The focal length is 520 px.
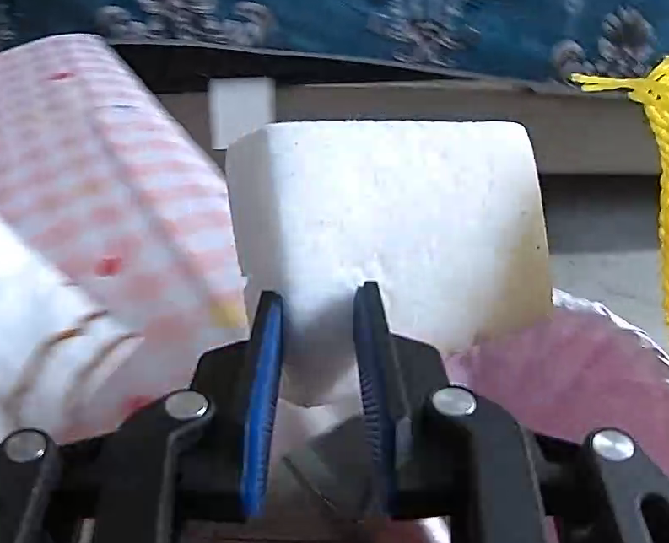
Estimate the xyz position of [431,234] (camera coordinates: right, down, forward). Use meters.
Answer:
(0.025, -0.009, 0.131)

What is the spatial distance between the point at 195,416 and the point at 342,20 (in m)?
0.565

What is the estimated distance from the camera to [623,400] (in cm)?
41.2

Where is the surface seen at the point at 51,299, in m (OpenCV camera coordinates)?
(-0.124, 0.017, 0.206)

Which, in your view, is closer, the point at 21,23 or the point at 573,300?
the point at 573,300

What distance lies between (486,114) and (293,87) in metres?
0.274

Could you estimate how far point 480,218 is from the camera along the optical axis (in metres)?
0.138

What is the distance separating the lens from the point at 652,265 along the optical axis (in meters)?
0.823

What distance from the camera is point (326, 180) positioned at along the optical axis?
0.388 feet

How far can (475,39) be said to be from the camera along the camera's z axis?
1.865 ft

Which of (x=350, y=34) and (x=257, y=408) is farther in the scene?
(x=350, y=34)

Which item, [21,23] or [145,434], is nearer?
[145,434]

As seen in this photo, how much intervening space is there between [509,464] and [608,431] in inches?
0.71

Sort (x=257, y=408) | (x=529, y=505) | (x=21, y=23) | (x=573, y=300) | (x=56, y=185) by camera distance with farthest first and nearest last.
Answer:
(x=21, y=23) → (x=573, y=300) → (x=56, y=185) → (x=257, y=408) → (x=529, y=505)

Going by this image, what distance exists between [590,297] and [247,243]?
31.05 inches

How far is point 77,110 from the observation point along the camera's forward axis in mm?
335

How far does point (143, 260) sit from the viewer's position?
0.794 ft

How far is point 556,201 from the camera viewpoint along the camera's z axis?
930 millimetres

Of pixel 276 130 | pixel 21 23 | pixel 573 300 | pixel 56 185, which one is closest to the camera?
pixel 276 130

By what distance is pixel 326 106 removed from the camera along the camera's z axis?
661 millimetres

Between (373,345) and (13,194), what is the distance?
0.887ft

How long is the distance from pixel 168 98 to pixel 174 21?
115 mm

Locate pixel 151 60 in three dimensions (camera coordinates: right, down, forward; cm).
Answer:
(-23.1, -26.0, 58.4)
